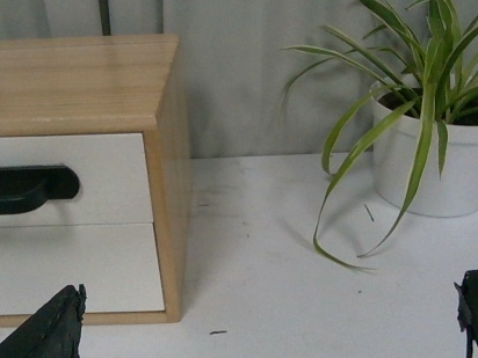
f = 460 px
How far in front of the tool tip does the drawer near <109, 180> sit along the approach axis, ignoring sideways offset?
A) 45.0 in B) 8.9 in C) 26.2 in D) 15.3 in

B

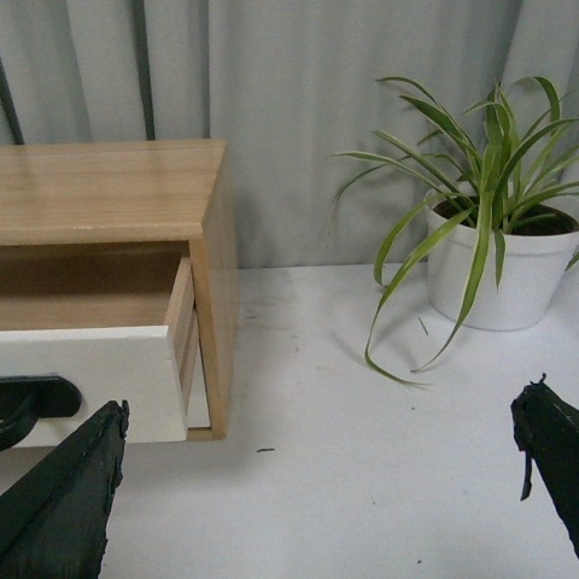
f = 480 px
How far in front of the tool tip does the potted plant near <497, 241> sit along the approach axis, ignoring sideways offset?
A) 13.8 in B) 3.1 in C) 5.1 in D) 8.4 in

A

